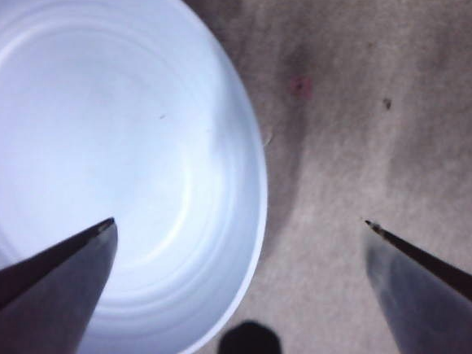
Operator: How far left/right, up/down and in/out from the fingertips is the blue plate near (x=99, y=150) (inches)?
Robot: 3.0 left; 0.2 up; 2.7 forward
